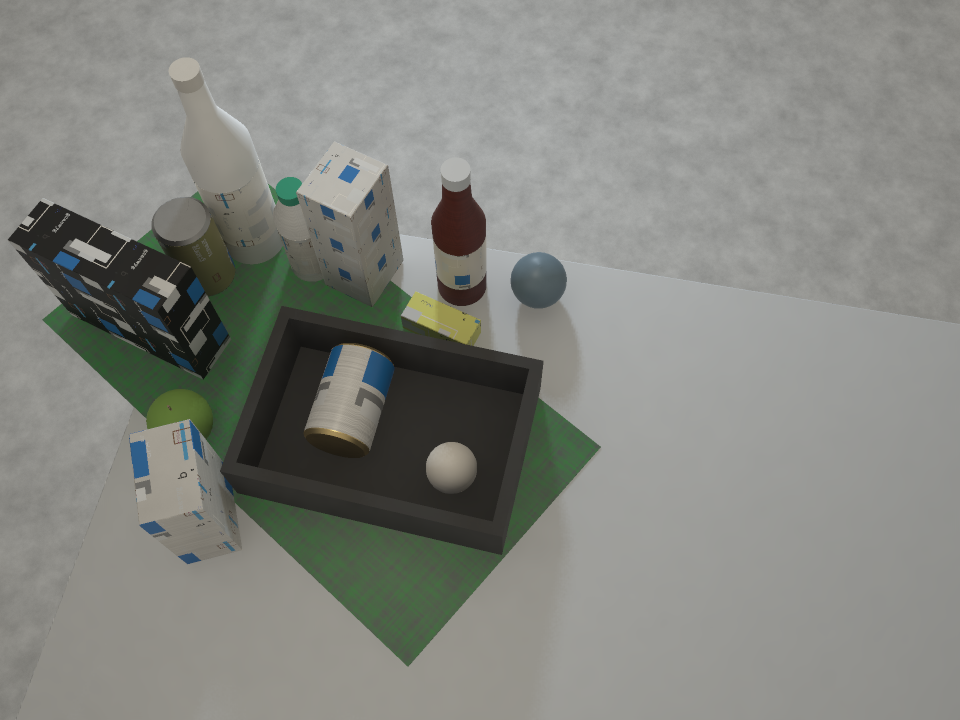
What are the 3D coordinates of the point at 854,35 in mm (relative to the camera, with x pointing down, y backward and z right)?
(-819, -2389, 945)

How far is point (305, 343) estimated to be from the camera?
43.62 inches

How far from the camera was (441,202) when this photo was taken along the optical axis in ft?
3.28

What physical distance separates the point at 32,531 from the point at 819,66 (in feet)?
6.83

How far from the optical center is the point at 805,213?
2.16 m

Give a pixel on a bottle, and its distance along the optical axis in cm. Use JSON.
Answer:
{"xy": [225, 169], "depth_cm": 100.5}

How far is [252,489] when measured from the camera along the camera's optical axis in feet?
3.33

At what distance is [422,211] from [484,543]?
131.2cm

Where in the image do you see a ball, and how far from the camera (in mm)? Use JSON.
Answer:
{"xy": [451, 467], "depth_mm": 996}

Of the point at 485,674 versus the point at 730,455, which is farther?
the point at 730,455

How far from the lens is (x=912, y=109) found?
2.29m

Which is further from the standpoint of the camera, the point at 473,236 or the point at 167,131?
the point at 167,131

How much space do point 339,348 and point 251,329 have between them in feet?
0.50

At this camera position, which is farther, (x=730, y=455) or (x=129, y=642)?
(x=730, y=455)

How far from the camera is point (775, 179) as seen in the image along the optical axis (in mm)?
2204

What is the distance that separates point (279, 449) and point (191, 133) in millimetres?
353

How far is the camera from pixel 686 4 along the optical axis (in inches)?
96.08

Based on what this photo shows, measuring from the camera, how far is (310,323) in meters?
1.05

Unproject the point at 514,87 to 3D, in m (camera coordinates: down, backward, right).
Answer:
(-0.671, -2.330, 0.085)
